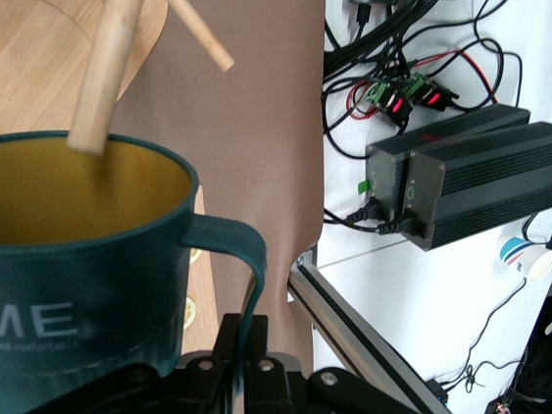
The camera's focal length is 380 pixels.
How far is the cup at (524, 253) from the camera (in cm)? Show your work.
True span ≈ 5.7 cm
Opposite edges: (517, 270), (530, 242)
Span in pixels = √((530 − 517)² + (270 − 242)²) = 31 px
Distance = focal length × true span ÷ span in pixels = 380 × 5.7 ÷ 31 = 69.9 cm
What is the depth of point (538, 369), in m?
1.398
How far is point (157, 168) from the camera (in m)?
0.155
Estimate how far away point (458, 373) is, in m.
0.923
